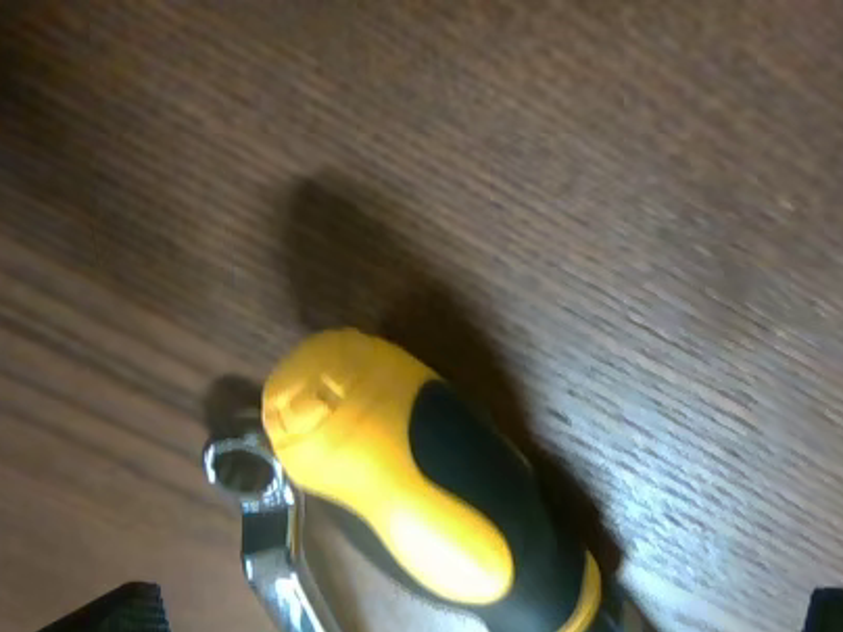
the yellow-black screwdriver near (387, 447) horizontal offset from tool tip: 0.014 meters left.
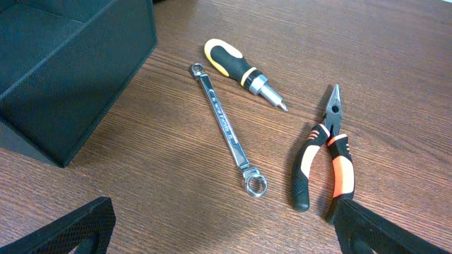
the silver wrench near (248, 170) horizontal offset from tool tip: 0.022 meters right.
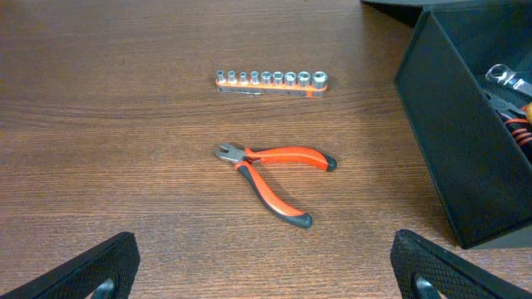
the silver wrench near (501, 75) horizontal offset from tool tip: 0.243 meters right.
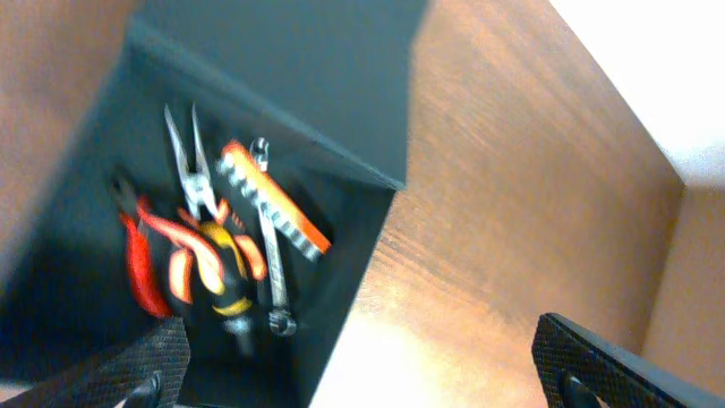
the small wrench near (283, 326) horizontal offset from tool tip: 0.069 meters left.
